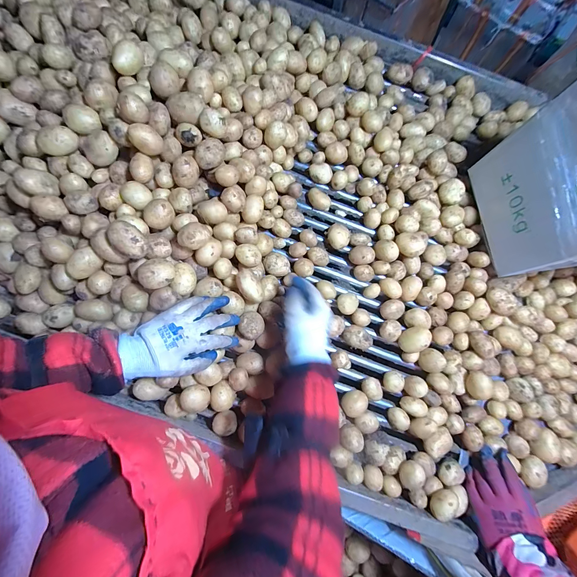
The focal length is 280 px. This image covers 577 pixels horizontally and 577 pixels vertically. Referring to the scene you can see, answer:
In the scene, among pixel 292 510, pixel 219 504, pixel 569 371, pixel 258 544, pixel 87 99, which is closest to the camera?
pixel 258 544

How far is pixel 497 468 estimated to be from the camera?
48.4 cm

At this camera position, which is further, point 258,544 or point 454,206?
point 454,206

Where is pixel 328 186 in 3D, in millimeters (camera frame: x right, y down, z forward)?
(89, -231, 629)

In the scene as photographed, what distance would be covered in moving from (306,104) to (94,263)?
0.530 meters

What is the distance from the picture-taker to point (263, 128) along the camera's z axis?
1.814 ft

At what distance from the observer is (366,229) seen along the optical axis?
61.8 centimetres

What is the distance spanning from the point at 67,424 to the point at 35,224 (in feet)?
1.480

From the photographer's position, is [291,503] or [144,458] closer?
[144,458]

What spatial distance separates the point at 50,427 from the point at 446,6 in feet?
5.352

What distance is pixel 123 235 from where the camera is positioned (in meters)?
0.412

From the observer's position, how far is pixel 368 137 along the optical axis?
0.634 m

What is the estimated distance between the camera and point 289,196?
1.941 feet

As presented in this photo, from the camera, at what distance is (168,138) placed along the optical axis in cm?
48.0

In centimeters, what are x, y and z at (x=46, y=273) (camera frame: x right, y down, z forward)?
(-43.7, -2.7, 50.5)

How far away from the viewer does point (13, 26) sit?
1.668 ft

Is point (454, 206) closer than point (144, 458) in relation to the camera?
No

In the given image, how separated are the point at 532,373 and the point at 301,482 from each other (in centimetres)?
53.2

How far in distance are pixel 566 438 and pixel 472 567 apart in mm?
307

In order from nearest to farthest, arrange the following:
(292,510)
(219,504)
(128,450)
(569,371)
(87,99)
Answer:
(128,450), (292,510), (219,504), (87,99), (569,371)

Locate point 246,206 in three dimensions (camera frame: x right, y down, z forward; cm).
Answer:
(-8.0, -15.8, 53.5)

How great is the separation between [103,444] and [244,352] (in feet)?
1.020

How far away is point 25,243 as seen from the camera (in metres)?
0.484
